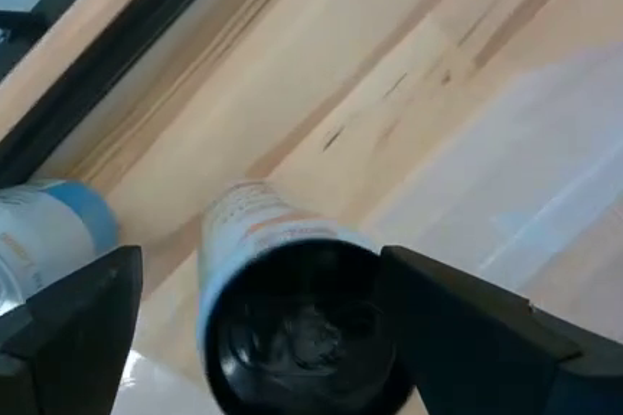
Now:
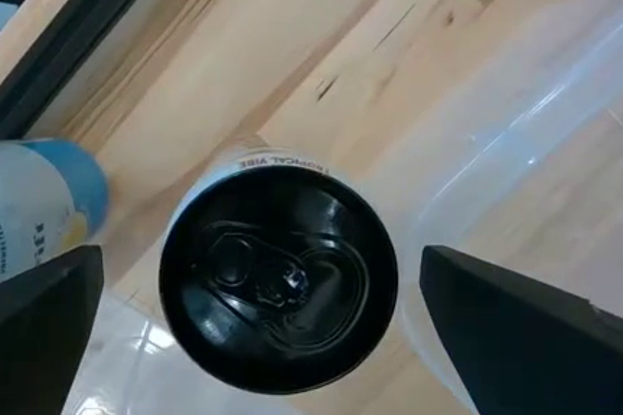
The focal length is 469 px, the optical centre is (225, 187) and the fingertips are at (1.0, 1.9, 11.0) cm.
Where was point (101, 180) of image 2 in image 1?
[113, 220]
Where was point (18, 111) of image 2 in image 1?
[26, 156]
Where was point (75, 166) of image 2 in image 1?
[91, 209]
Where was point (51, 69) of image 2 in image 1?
[63, 113]
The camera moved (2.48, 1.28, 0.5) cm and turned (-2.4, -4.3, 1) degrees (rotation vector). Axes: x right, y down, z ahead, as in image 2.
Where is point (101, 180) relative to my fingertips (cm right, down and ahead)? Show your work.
Same point in image 1: (113, 220)
Lens distortion: small
Without the rotation = (113, 220) rotated by (2.4, 4.3, -1) degrees = (150, 202)
Parallax in x = 150 - 101 = 49 px
Pixels from centre = 150 - 225 = -75 px
Depth = (focal length * move right - pixels from centre * move ahead) / parallax = (469 * 2.48 - (-75) * 0.5) / 49 = (1163.12 - (-37.5)) / 49 = 1200.62 / 49 = 24.5 cm
Right of the camera = (x - centre x) * depth / focal length = (101 - 225) * 24.5 / 469 = -6.5 cm
Down from the camera = (y - centre y) * depth / focal length = (180 - 187) * 24.5 / 469 = -0.4 cm
Offset = (right, down, depth) - fingertips = (-6.5, -0.4, 24.5) - (1.0, 1.9, 11.0) = (-7.5, -2.3, 13.5) cm
Would closing now pinch that exact spot? no
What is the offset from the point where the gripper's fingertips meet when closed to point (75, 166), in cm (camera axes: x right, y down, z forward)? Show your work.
Same point in image 1: (91, 209)
Lens distortion: small
Without the rotation = (91, 209) rotated by (2.4, 4.3, -1) degrees = (129, 191)
Parallax in x = 129 - 75 = 54 px
Pixels from centre = 129 - 225 = -96 px
Depth = (focal length * move right - pixels from centre * move ahead) / parallax = (469 * 2.48 - (-96) * 0.5) / 54 = (1163.12 - (-48)) / 54 = 1211.12 / 54 = 22.4 cm
Right of the camera = (x - centre x) * depth / focal length = (75 - 225) * 22.4 / 469 = -7.2 cm
Down from the camera = (y - centre y) * depth / focal length = (166 - 187) * 22.4 / 469 = -1.0 cm
Offset = (right, down, depth) - fingertips = (-7.2, -1.0, 22.4) - (1.0, 1.9, 11.0) = (-8.2, -2.9, 11.4) cm
Would closing now pinch that exact spot? no
